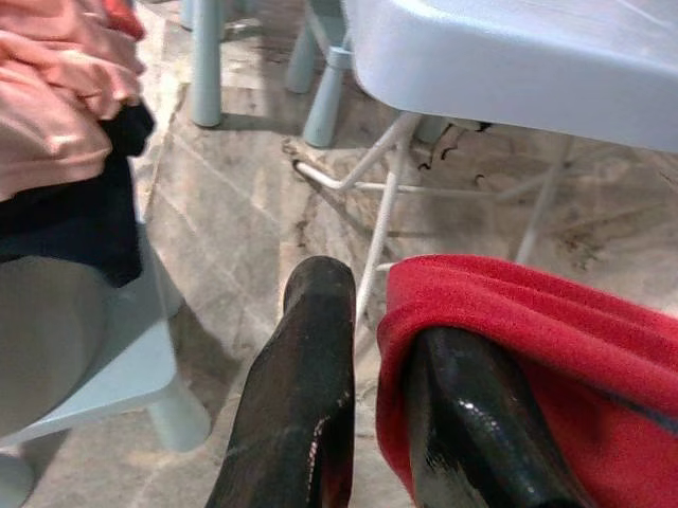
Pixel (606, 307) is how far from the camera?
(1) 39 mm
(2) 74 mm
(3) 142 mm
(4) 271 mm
(2) 74 mm
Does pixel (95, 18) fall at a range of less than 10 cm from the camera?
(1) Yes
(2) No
(2) No
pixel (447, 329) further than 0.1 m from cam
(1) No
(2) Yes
(1) No
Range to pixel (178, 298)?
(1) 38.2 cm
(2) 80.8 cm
(2) 80.8 cm
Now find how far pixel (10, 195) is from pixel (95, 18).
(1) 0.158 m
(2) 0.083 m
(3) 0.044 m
(1) 0.158 m
